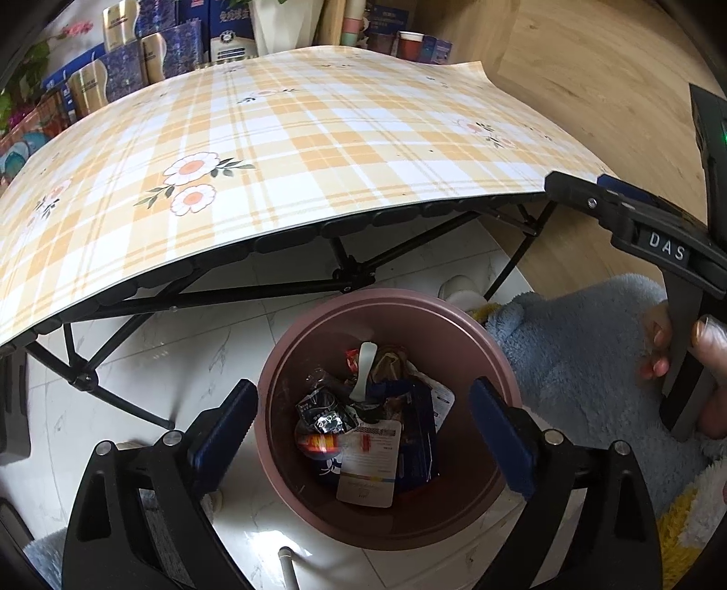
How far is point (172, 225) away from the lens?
4.36 inches

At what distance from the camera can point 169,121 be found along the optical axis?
18.1 cm

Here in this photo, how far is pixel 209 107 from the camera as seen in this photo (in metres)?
0.199

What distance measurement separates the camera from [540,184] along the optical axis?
0.192 metres

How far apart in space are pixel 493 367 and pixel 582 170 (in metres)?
0.312

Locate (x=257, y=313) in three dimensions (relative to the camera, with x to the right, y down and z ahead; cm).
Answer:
(-24.8, 2.8, 63.8)

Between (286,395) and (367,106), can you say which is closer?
(367,106)

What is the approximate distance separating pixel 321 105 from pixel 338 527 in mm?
364

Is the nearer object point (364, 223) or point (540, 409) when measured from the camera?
point (364, 223)

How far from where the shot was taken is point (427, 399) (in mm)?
315

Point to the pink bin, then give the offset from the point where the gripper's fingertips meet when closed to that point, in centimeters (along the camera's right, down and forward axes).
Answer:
(472,344), offset (12.3, 1.3, 16.1)

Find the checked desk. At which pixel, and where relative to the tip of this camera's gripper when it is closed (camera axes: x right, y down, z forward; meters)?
(291, 150), offset (-0.045, -0.131, 0.025)

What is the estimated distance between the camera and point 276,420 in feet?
0.816

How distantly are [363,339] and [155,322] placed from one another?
575mm

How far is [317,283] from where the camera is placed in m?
0.311

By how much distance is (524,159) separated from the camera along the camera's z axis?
0.220m

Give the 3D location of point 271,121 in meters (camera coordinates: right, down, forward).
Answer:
(-0.071, -0.142, 0.180)

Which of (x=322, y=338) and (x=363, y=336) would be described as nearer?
(x=322, y=338)

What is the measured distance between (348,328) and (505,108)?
1.533 feet
